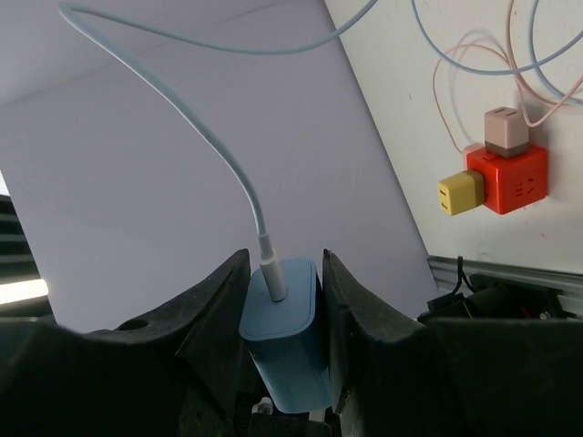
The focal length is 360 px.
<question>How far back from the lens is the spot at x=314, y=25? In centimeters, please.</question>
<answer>87.9 cm</answer>
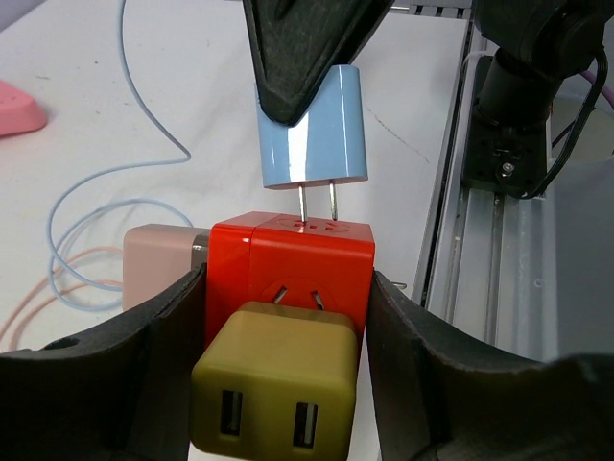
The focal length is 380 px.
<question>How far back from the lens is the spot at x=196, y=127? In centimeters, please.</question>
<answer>42.2 cm</answer>
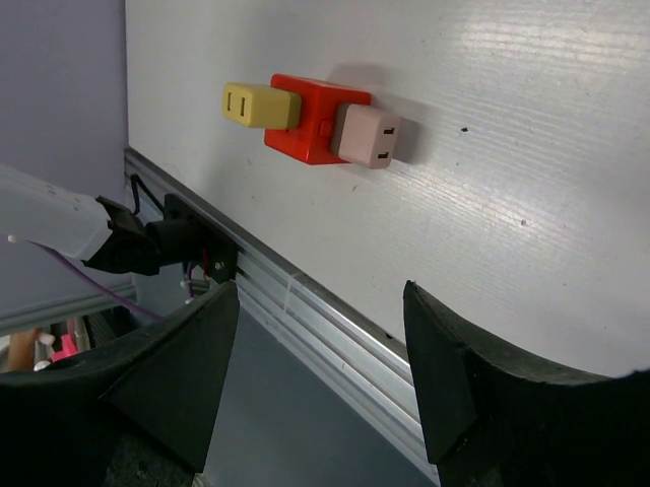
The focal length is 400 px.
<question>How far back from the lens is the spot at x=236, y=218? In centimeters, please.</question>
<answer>50.5 cm</answer>
